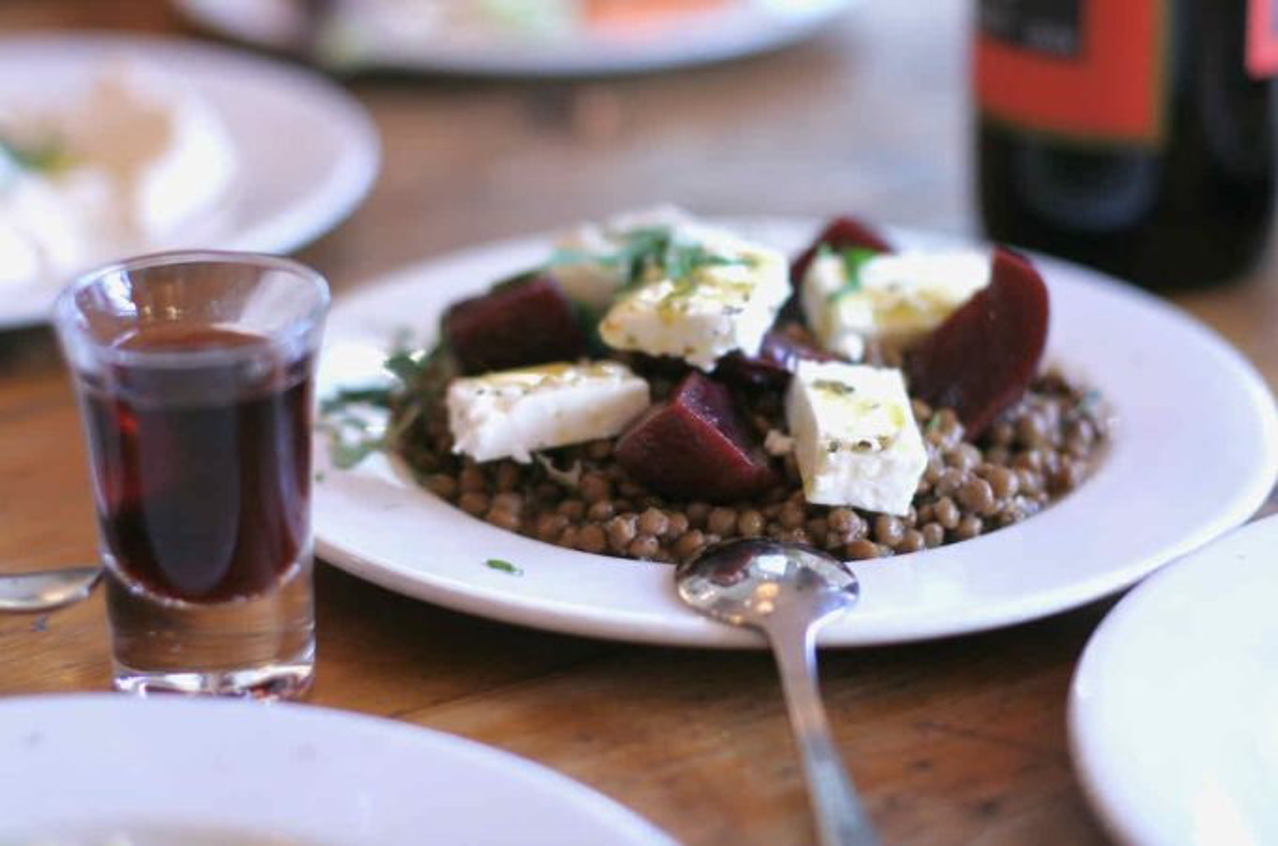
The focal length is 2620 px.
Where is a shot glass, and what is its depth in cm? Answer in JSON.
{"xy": [202, 463], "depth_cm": 52.4}
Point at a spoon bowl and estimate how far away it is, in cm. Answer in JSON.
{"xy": [765, 581], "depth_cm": 54.3}
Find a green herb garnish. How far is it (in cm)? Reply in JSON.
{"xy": [651, 256], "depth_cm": 64.7}
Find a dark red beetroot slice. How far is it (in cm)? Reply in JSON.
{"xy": [985, 346], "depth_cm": 61.7}
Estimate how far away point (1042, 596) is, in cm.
53.7
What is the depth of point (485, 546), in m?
0.57
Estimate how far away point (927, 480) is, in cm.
58.3
